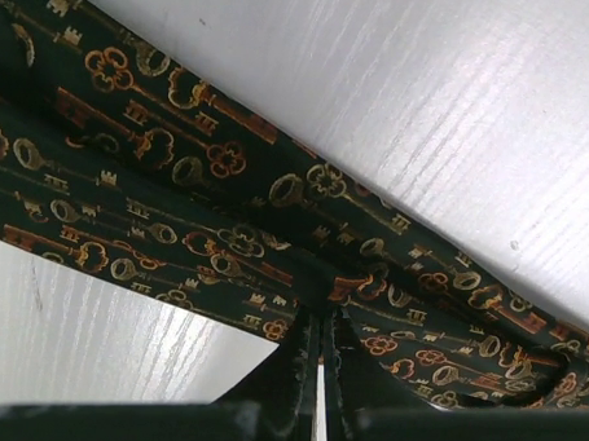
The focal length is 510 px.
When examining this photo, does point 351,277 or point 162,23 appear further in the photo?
point 351,277

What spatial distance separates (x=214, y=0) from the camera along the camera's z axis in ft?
0.386

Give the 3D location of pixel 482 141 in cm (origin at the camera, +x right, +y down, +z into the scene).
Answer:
(5.1, -2.2, 13.6)

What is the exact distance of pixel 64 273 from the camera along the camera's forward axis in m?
0.171

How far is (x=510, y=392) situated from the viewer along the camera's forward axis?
0.620 feet

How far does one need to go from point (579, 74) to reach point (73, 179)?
132 mm

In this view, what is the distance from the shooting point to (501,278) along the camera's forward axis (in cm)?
16.6

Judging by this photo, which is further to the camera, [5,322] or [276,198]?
[5,322]

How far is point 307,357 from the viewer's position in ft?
0.336

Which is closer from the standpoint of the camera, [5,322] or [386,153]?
[386,153]

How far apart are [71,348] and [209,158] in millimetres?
107

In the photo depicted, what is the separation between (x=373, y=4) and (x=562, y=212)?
8.5cm

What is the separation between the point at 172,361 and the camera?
0.651 feet

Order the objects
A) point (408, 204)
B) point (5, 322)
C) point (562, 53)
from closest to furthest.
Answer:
point (562, 53), point (408, 204), point (5, 322)

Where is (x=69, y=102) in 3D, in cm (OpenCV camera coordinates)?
(-5.5, -2.9, 12.9)

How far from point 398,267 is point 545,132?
5.8 centimetres

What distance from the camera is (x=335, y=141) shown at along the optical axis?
138 millimetres

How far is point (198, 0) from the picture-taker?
0.118 meters

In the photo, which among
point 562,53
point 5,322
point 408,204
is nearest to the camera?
point 562,53

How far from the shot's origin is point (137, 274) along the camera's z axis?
16.3 centimetres

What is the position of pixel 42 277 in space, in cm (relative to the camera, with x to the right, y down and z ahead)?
(-8.4, 1.9, 17.3)

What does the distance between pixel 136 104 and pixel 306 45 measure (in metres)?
0.044

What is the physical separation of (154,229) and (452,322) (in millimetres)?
102
